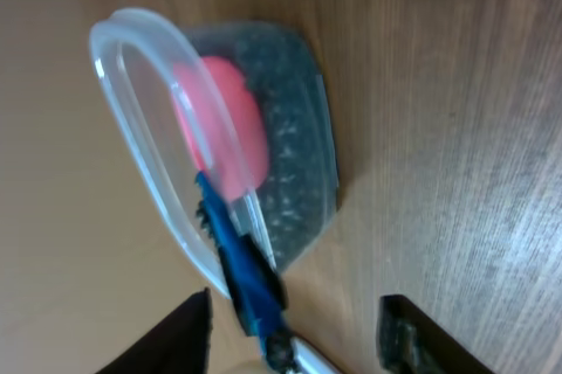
1. Compared with the jaws, is the scoop handle seen at x=237, y=260 on the left or the right?
Left.
2. What is the projected distance from the fingertips to the scoop handle seen at x=237, y=260 along the approach direction?
15 mm.
